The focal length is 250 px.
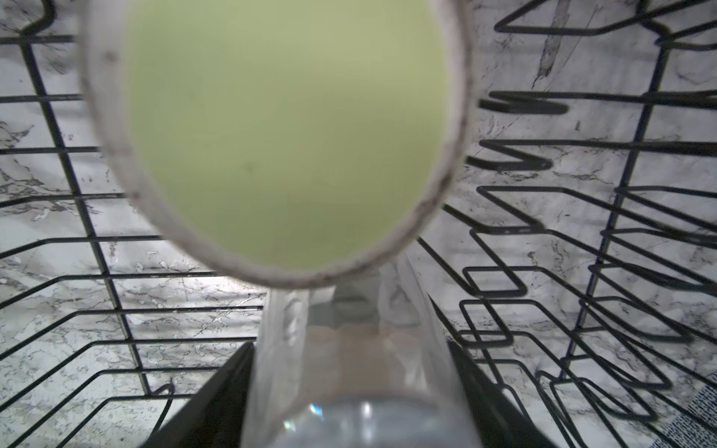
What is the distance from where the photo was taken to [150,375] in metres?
0.220

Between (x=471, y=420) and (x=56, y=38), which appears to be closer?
(x=471, y=420)

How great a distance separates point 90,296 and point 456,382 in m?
0.263

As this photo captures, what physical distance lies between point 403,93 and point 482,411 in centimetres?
8.1

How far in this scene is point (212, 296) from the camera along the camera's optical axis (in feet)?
0.647

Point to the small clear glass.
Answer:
(349, 349)

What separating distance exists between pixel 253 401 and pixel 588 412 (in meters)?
0.354

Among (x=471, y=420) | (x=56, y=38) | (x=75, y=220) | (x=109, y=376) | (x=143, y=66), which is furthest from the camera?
(x=109, y=376)

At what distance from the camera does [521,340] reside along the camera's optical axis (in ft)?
0.719

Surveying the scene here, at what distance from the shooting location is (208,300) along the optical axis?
0.198 meters

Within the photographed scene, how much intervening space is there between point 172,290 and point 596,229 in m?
0.327

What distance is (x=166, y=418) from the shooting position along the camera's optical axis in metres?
0.237

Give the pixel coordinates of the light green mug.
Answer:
(286, 128)

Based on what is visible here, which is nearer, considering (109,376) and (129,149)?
(129,149)

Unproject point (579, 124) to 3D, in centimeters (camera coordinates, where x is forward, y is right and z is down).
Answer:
(16.4, 15.3, -5.6)

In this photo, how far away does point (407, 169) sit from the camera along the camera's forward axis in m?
0.039

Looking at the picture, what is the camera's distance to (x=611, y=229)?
18.8 centimetres

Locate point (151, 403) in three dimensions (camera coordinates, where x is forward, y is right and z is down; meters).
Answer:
(0.230, -0.181, 0.162)

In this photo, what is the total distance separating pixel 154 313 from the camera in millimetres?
201
